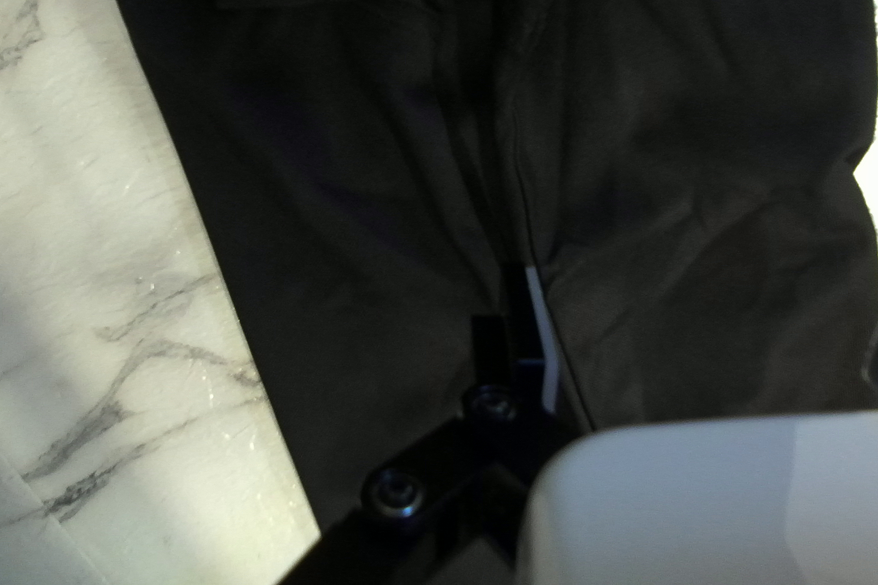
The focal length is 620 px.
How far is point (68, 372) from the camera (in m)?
0.269
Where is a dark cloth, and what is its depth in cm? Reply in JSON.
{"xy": [599, 126], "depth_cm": 20.6}
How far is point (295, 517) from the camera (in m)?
0.288
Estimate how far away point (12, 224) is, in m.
0.246
